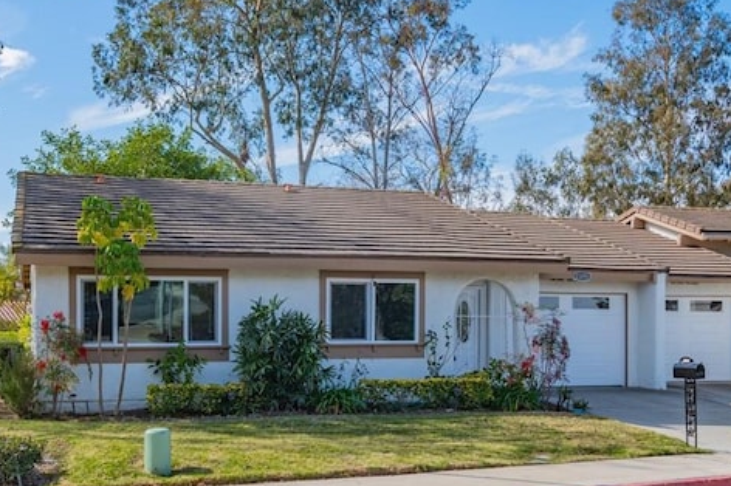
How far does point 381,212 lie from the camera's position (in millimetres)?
20455

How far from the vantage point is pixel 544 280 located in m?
20.2

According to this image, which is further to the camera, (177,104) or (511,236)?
(177,104)

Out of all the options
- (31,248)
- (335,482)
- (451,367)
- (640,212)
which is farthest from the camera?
(640,212)

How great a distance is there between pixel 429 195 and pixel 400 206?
176 centimetres

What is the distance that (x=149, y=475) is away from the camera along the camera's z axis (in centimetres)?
1006

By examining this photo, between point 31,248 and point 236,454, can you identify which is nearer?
point 236,454

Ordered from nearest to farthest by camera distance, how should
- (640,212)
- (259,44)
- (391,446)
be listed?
(391,446) → (640,212) → (259,44)

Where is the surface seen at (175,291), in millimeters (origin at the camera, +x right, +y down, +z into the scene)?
(-3470, 892, 16200)

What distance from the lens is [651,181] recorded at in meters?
42.5

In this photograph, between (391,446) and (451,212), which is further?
(451,212)

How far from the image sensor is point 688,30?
4084 cm

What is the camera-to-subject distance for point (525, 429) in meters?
14.0

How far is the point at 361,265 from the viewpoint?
17066 mm

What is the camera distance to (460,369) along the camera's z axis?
18498 millimetres

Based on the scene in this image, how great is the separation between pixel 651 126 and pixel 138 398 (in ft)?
107

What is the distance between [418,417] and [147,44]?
2448 cm

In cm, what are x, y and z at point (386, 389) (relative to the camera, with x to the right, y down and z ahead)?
(37, 262, 1592)

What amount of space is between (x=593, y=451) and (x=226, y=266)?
734cm

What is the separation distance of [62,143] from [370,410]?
24347 millimetres

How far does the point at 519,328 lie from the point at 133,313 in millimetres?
7845

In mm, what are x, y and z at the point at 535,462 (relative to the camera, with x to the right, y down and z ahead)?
(2252, 2911, 11846)

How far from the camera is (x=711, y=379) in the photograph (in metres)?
22.1
